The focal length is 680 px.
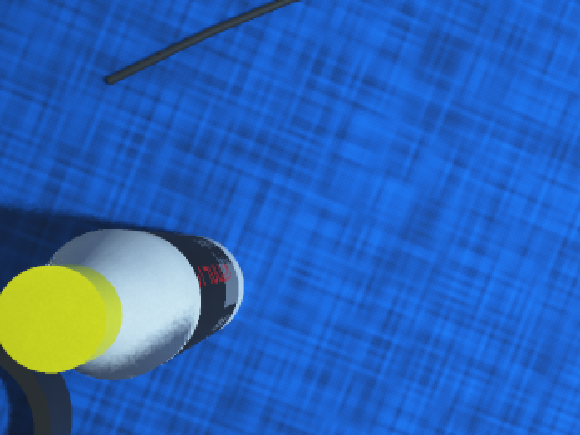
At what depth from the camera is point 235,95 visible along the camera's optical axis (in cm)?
36.0

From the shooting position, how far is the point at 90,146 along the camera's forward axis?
1.202ft

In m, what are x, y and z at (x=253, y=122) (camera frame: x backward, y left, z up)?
(-0.359, 0.017, 0.048)

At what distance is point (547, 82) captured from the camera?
0.344 meters

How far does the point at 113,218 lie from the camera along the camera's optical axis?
14.32 inches

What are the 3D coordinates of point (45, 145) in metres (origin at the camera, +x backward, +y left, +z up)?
(-0.369, 0.119, 0.035)

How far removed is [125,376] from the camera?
244 mm

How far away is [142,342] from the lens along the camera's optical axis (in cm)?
22.9

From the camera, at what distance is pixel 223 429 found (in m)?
0.353

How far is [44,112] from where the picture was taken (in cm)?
37.0
